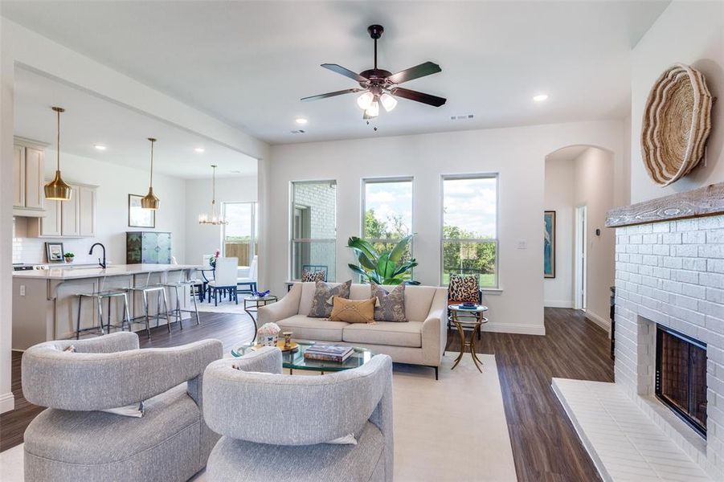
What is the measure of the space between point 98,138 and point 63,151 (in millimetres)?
1493

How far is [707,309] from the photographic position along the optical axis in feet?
6.45

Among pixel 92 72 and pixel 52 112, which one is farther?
pixel 52 112

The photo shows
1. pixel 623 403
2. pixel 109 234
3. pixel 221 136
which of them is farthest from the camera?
pixel 109 234

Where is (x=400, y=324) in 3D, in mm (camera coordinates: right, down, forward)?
(396, 862, 3830)

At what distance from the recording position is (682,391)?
2377 millimetres

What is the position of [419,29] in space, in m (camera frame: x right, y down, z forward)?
(0.45, -1.67, 2.94)

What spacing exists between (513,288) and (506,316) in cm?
43

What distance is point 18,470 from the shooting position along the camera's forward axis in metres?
2.07

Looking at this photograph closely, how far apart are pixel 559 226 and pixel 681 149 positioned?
5.40 meters

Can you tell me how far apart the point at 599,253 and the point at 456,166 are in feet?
8.72

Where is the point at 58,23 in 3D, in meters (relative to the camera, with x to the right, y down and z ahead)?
(-2.36, -1.69, 2.90)

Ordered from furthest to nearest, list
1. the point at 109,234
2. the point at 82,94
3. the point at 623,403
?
the point at 109,234, the point at 82,94, the point at 623,403

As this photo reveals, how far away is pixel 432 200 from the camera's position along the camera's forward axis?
5.81m

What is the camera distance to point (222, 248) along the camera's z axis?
9648mm

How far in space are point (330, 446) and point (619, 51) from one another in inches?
152

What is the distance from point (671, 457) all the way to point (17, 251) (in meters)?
8.67

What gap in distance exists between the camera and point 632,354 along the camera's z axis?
284 cm

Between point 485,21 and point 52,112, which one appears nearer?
point 485,21

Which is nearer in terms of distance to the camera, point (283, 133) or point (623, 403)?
point (623, 403)

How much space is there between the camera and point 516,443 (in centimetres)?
238

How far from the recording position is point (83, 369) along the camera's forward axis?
5.07 feet

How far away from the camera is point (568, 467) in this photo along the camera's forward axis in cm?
213
